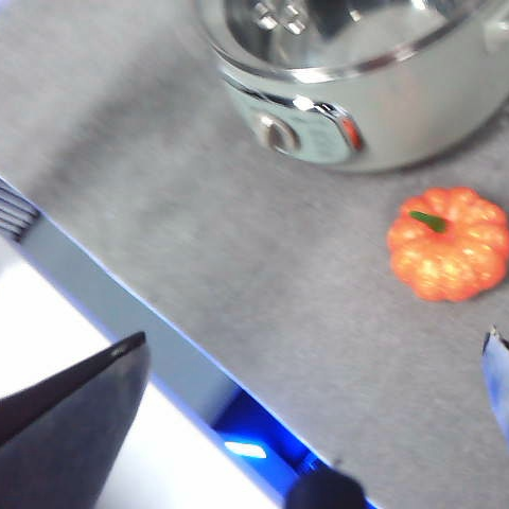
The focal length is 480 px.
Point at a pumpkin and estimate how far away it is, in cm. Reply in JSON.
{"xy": [450, 243], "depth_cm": 31.4}
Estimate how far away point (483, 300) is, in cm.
34.4
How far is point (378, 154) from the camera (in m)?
0.353
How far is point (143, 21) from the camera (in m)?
0.578
